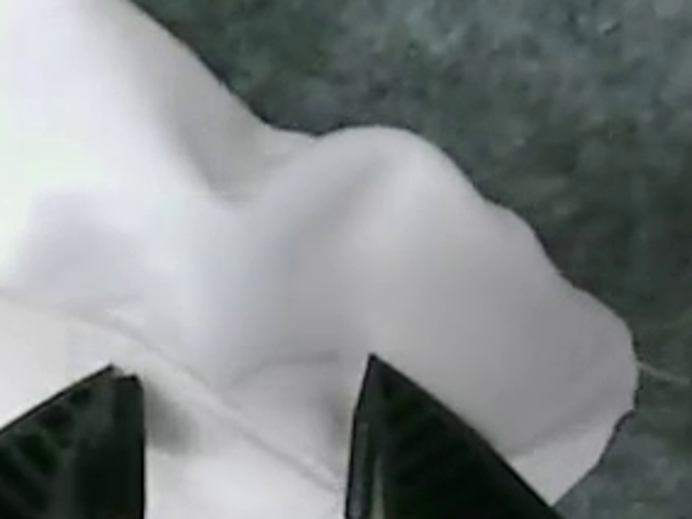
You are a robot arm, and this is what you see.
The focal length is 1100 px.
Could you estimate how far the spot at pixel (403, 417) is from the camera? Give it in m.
Roughly 0.118 metres from the viewpoint.
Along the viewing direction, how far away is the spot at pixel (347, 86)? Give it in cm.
I'd estimate 12.0 centimetres.
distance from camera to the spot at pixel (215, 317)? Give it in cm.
12.4 centimetres or so.
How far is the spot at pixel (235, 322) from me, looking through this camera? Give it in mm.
About 124 millimetres from the camera.
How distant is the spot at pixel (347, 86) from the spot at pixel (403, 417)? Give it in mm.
Close to 36 millimetres.
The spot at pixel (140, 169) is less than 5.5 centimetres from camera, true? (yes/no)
no
